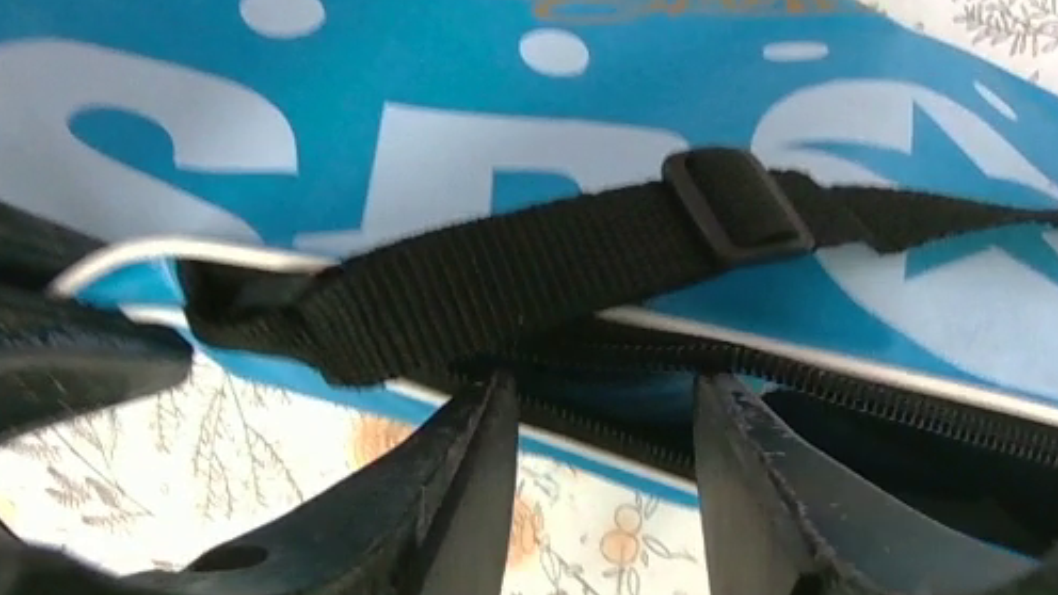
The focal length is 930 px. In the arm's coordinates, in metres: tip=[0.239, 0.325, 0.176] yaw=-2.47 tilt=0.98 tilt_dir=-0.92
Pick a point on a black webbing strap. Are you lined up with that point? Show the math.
Black webbing strap: at (438, 297)
Spot straight below the gripper: (603, 388)
Gap right in the image ≈ -0.024 m
Gap up in the image ≈ 0.013 m
Image right, in the arm's axes = (cos(yaw), sin(yaw)) = (cos(-2.47), sin(-2.47)) = (-0.783, -0.622)
Image up, in the arm's axes = (-sin(yaw), cos(yaw)) = (0.622, -0.783)
Move = gap right * image right + gap up * image up = -0.024 * (-0.783, -0.622) + 0.013 * (0.622, -0.783) = (0.027, 0.005) m
Goal = tip + move = (0.239, 0.325) + (0.027, 0.005) = (0.266, 0.330) m
Length of the move = sqrt(0.027^2 + 0.005^2) = 0.027 m
Lined up (within 0.02 m)? 0.027 >= 0.02, so no
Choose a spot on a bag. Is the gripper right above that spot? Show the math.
Bag: at (476, 135)
Spot straight below the gripper: (603, 388)
Gap right in the image ≈ -0.028 m
Gap up in the image ≈ 0.055 m
Image right, in the arm's axes = (cos(yaw), sin(yaw)) = (cos(-2.47), sin(-2.47)) = (-0.783, -0.622)
Image up, in the arm's axes = (-sin(yaw), cos(yaw)) = (0.622, -0.783)
Move = gap right * image right + gap up * image up = -0.028 * (-0.783, -0.622) + 0.055 * (0.622, -0.783) = (0.056, -0.026) m
Goal = tip + move = (0.239, 0.325) + (0.056, -0.026) = (0.295, 0.299) m
Length of the move = sqrt(0.056^2 + (-0.026)^2) = 0.062 m
Lined up (within 0.02 m)? 0.062 >= 0.02, so no
